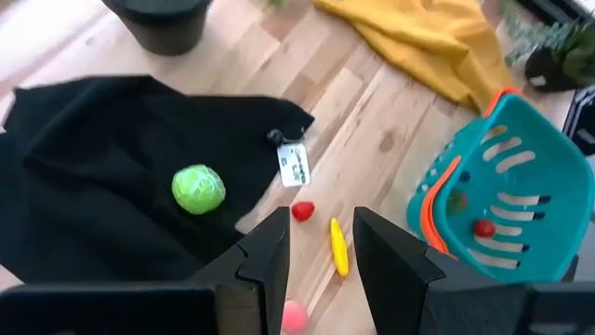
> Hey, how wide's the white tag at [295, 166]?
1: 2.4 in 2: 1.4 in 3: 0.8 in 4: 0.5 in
2
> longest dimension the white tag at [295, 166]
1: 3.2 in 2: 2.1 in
2
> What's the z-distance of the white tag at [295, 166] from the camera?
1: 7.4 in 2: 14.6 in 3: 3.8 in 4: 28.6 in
2
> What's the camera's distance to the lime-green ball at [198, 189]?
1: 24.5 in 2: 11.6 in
2
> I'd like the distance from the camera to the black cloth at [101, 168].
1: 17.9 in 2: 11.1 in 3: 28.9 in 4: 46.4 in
2
